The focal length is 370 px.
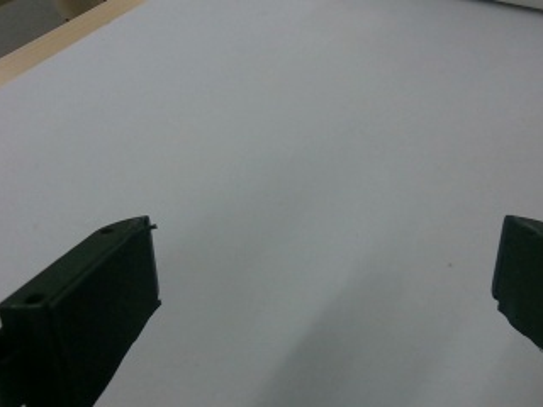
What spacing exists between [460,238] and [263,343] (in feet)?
0.347

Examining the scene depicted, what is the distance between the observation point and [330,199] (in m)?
0.199

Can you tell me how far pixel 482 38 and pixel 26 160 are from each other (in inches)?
13.07

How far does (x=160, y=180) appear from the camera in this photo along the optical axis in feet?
0.736

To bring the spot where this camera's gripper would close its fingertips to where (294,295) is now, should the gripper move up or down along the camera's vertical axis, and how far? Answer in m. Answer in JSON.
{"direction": "down", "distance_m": 0.035}

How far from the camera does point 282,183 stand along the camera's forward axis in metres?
0.210

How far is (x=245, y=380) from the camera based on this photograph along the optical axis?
152 mm

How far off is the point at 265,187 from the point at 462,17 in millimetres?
221

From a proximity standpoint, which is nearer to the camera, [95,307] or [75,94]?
[95,307]

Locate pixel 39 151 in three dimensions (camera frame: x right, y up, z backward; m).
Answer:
(-0.153, 0.034, -0.254)

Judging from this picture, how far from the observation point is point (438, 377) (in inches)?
5.54

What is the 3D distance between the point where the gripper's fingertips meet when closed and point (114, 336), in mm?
64

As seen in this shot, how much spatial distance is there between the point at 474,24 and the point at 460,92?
86mm

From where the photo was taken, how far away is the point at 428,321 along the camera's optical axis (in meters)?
0.154

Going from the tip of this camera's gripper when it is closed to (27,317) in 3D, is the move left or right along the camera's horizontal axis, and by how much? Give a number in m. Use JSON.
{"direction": "left", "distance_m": 0.056}

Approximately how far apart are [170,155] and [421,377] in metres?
0.184

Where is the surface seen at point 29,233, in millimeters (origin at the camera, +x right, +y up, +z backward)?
(-135, -17, -214)

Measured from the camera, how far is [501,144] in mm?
202

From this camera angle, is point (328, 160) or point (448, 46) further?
point (448, 46)

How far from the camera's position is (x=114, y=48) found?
322 mm

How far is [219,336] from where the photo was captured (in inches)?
6.45

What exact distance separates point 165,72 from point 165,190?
0.398 ft

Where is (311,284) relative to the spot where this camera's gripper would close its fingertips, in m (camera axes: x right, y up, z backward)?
(0.002, -0.030, -0.059)

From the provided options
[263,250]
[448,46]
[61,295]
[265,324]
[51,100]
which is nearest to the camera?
[61,295]

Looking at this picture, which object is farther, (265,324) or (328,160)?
(328,160)

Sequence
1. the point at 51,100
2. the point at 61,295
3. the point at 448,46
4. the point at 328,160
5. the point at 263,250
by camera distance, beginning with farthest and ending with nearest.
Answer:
the point at 51,100, the point at 448,46, the point at 328,160, the point at 263,250, the point at 61,295

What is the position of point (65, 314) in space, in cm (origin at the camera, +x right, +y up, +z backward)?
(-3.5, -1.9, -6.4)
